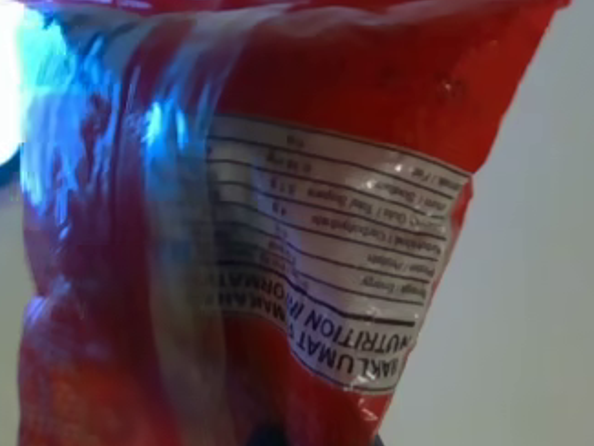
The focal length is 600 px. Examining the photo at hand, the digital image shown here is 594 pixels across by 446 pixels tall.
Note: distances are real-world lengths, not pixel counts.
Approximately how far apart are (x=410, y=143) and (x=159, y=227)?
0.139 ft

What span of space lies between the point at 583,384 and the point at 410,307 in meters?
0.19

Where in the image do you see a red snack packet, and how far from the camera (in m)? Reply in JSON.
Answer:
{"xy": [264, 256], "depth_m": 0.082}

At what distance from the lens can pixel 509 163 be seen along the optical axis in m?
0.20

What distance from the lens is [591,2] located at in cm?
16.9

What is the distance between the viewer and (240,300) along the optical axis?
87 mm

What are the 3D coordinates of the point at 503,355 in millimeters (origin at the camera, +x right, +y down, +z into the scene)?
(82, 53, 232)

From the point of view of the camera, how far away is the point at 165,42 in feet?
0.31

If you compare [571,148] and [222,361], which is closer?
[222,361]

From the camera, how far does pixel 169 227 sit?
9.2 cm

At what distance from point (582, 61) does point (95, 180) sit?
5.81 inches

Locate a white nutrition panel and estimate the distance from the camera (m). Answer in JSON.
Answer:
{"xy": [326, 247], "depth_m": 0.075}

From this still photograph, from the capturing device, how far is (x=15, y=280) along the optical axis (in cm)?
25.5

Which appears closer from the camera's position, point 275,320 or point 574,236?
point 275,320

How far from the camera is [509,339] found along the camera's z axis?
22.8 centimetres

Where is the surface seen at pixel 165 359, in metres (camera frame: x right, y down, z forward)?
(-0.022, 0.023, 0.099)

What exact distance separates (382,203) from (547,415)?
211 mm

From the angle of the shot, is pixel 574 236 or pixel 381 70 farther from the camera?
pixel 574 236

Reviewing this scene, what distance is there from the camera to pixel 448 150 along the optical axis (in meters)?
0.07
